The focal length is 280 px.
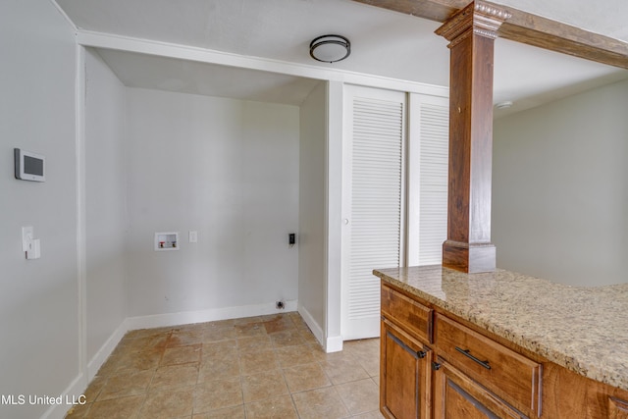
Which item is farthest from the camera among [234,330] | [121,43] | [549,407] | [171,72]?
[234,330]

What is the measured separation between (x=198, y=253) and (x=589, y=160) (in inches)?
159

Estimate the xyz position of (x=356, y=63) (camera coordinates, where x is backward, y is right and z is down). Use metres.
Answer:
(-2.27, 0.35, -1.18)

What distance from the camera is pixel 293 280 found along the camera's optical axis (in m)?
3.27

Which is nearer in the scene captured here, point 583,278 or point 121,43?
point 121,43

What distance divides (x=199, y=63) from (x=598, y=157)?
3.70 m

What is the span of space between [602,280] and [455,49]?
2.72 metres

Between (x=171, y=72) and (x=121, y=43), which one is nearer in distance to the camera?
(x=121, y=43)

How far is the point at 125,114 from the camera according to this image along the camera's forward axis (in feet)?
8.93

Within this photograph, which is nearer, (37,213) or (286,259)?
(37,213)

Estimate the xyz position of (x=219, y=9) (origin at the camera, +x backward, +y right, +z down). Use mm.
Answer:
(-1636, -554, -1170)

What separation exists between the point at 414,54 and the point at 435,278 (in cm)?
169

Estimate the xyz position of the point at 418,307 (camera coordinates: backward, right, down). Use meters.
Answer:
(-1.25, 0.47, 0.44)

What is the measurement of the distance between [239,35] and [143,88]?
1.45m

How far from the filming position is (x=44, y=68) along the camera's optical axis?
1.53 m

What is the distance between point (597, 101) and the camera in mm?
2717

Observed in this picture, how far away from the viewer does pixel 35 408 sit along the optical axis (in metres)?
1.42

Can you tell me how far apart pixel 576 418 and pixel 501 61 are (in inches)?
98.1

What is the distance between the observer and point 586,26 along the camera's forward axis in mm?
1739

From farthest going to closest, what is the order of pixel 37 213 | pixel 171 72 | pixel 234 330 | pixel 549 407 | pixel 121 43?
pixel 234 330 → pixel 171 72 → pixel 121 43 → pixel 37 213 → pixel 549 407

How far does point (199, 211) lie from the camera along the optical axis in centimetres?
296

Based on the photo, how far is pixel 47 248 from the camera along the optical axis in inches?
61.1

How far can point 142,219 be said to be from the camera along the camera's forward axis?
280 centimetres
